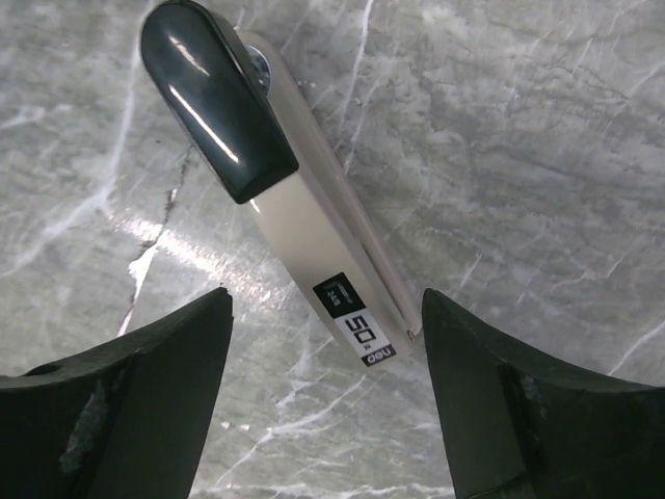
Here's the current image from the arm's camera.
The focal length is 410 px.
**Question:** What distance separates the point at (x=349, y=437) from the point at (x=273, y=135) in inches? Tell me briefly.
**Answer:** The point at (x=349, y=437) and the point at (x=273, y=135) sit about 5.9 inches from each other.

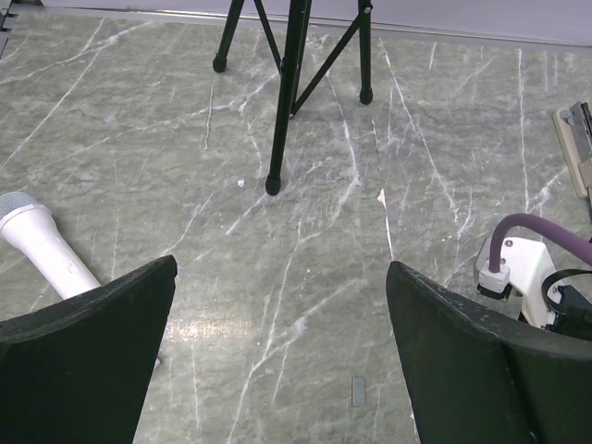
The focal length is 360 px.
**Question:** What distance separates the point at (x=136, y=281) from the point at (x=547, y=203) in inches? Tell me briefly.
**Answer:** The point at (x=136, y=281) and the point at (x=547, y=203) sit about 21.2 inches from each other.

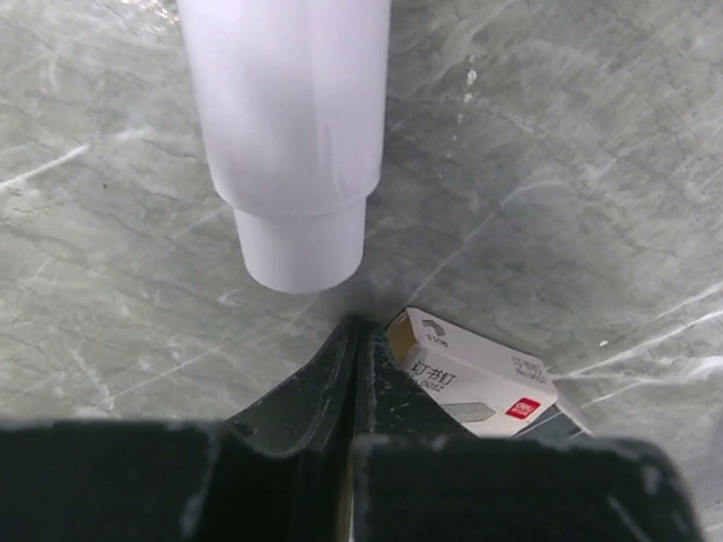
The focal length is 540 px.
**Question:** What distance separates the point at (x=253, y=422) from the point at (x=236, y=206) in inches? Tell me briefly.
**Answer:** The point at (x=253, y=422) and the point at (x=236, y=206) sit about 1.5 inches from each other.

